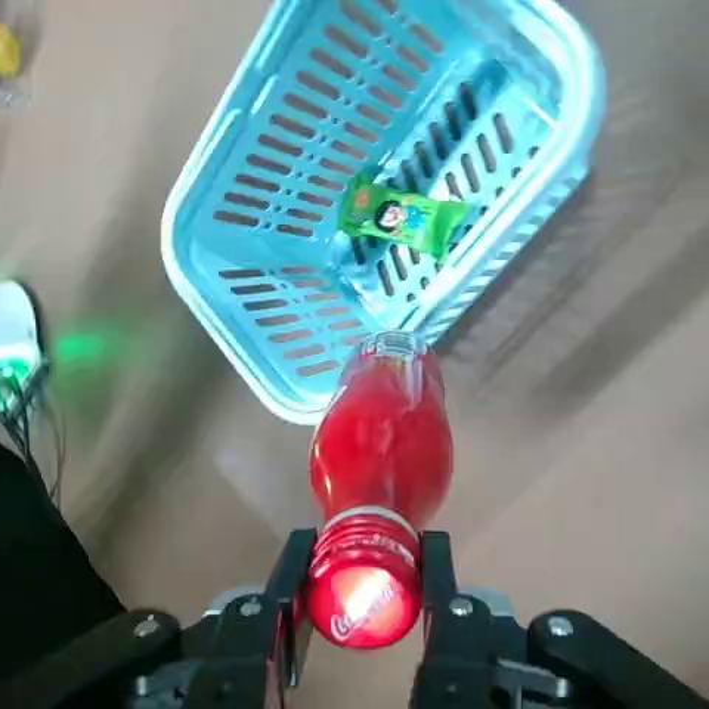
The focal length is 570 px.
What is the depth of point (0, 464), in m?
0.91
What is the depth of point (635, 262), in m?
0.46
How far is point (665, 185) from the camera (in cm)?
44.8
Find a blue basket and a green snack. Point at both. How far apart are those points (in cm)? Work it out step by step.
Blue basket: pixel (471, 99), depth ~ 51.2 cm
Green snack: pixel (420, 222), depth ~ 50.8 cm
Offset across the image ~ 12.1 cm
Depth offset = 51.2 - 50.8 = 0.4 cm
Total distance = sqrt(offset across the image**2 + depth offset**2) = sqrt(12.1**2 + 0.4**2) = 12.1 cm
